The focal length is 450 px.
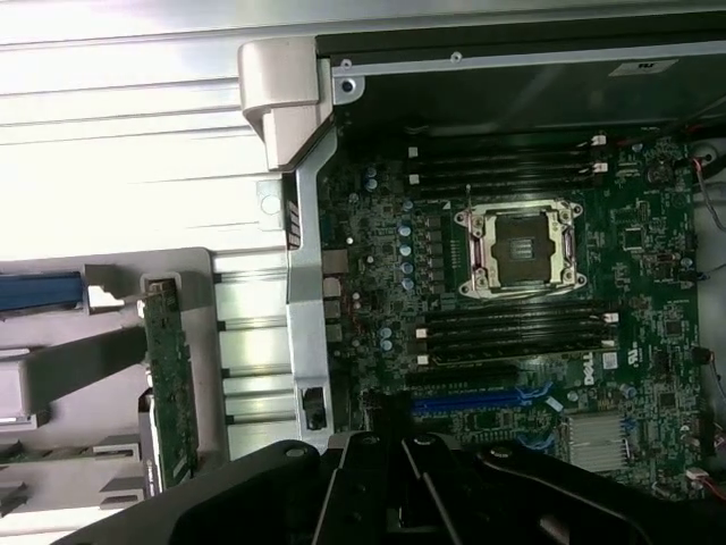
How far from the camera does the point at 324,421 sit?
204mm

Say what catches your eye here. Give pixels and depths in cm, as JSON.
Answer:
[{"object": "motherboard", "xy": [635, 294], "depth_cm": 35.6}, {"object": "gpu", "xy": [169, 386], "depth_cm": 30.7}]

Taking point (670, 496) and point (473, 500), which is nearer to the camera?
point (473, 500)

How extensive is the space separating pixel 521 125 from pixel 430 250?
0.387 feet

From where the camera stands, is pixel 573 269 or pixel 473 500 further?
pixel 573 269

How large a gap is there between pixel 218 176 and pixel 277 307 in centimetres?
11.8

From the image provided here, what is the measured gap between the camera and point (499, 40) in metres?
0.200

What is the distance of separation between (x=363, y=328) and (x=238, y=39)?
254 millimetres

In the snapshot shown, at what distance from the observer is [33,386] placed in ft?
0.754

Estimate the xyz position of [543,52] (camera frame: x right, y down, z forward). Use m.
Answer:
(0.083, -0.102, 0.201)

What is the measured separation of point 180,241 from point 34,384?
0.537ft

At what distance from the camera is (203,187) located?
366 mm

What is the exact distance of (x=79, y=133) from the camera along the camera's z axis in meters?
0.365

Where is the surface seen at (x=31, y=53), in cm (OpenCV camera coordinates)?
(-27.1, -18.4, 36.3)

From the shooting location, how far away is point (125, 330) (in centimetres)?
34.4

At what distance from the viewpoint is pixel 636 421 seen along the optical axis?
1.180 ft

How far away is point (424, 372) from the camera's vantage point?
1.153 feet

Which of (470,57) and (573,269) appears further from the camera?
(573,269)
